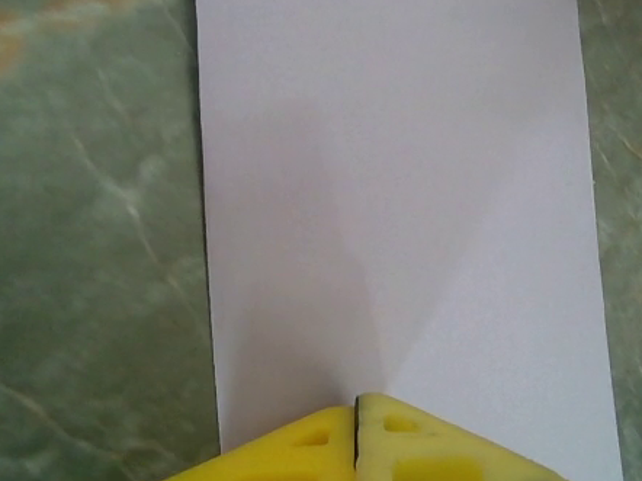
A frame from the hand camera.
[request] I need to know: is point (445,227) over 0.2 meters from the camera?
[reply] no
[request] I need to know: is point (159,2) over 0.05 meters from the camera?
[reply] yes
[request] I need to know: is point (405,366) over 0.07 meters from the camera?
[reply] yes
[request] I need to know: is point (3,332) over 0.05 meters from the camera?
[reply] yes
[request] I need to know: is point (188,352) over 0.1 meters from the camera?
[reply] no
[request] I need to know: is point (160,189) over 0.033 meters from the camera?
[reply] yes
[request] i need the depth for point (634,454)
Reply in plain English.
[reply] Estimated at 0.140 meters.
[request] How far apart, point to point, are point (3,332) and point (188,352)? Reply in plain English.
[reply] They're about 0.024 meters apart.
